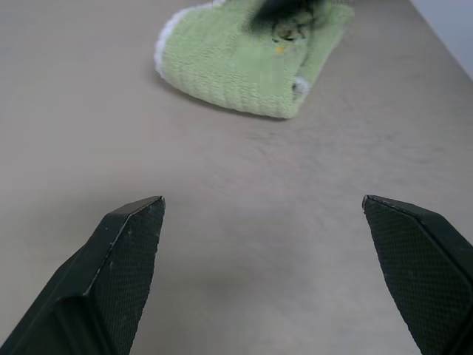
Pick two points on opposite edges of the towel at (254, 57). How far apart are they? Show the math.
Physical span ~ 13.1 cm
Edge pixels: (154, 53), (325, 61)
Span in the image = sqrt((325 - 154)**2 + (61 - 53)**2) = 171 px
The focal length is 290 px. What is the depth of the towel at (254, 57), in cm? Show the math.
Distance from the camera = focal length * physical span / span in the image = 290 * 13.1 / 171 = 22.2 cm
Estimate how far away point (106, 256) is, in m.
0.06
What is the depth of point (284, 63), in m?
0.21
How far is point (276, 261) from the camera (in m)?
0.15
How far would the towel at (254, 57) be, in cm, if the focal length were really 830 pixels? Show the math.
Distance from the camera = focal length * physical span / span in the image = 830 * 13.1 / 171 = 63.6 cm
